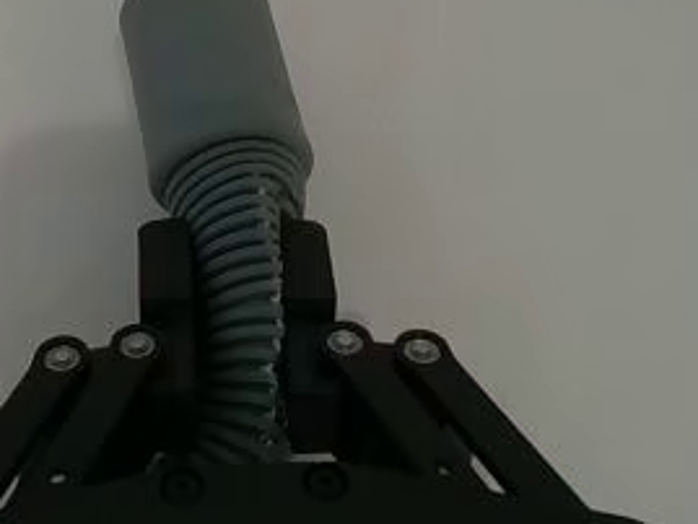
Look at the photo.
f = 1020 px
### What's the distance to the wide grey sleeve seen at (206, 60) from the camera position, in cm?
17.1 cm

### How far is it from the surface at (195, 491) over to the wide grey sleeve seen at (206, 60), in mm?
80 mm

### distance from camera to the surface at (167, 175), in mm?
170 mm

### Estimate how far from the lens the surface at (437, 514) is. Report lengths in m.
0.119 m

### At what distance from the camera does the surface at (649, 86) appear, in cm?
20.1 cm

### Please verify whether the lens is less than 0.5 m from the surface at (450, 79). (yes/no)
Yes

